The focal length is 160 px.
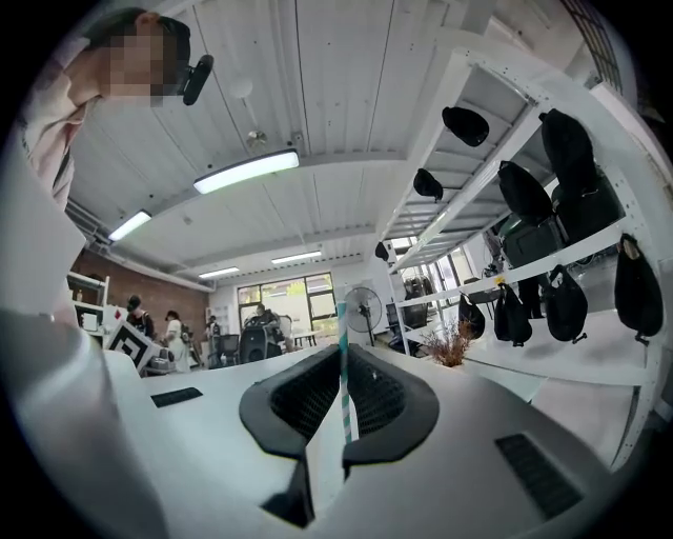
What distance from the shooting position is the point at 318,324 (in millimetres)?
4821

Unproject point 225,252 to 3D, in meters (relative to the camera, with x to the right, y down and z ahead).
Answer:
(-2.831, -0.384, 3.378)

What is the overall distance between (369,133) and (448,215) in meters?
1.533

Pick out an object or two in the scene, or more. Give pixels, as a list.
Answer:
- teal-and-white striped straw (343, 328)

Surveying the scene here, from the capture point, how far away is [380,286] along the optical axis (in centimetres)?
521.9

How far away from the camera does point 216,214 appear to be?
2239 millimetres

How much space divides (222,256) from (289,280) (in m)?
2.174

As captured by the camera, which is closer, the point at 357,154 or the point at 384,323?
the point at 357,154

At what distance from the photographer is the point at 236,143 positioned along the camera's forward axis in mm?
1312

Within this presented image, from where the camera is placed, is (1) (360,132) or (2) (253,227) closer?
(1) (360,132)

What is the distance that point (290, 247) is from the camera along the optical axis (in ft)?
11.469

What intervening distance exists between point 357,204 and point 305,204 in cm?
96.4

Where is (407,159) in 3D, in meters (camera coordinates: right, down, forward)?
(0.879, -1.446, 1.795)

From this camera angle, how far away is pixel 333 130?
4.816ft

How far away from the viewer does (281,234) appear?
3318 millimetres

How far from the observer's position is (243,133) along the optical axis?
4.045ft

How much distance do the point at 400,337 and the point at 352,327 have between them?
874 millimetres

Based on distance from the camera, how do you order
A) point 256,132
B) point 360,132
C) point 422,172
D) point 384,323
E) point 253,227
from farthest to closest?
point 384,323
point 253,227
point 360,132
point 256,132
point 422,172
